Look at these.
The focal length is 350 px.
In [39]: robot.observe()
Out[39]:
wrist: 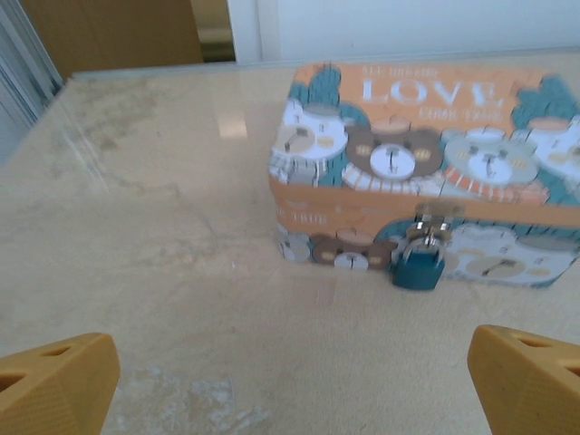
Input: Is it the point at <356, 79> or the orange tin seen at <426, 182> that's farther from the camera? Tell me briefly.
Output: I'd go with the point at <356, 79>.
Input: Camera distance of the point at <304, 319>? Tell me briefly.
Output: 203 mm from the camera.
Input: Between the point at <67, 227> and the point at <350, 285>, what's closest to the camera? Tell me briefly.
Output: It's the point at <350, 285>.
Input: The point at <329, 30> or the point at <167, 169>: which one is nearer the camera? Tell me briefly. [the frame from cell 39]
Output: The point at <167, 169> sits closer.
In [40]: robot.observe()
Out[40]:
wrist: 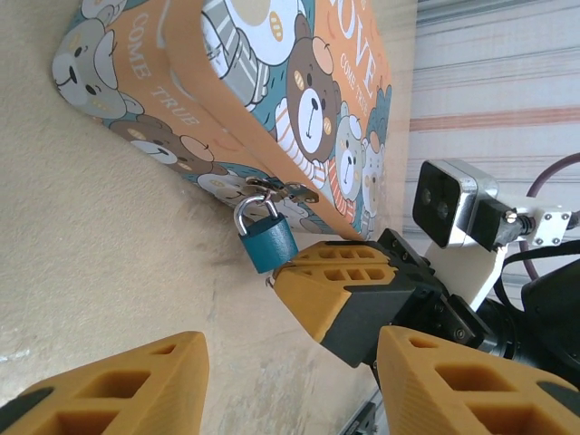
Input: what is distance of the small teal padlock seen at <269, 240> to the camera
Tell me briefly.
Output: Looks like 175 mm.
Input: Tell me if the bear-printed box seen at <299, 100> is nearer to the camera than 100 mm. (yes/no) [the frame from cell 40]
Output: No
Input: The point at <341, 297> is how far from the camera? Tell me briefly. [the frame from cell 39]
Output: I'd say 211 mm.
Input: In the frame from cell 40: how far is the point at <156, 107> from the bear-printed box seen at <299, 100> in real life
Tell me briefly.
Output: 52 mm or so.
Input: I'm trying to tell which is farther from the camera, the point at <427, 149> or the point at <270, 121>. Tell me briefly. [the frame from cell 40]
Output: The point at <427, 149> is further.
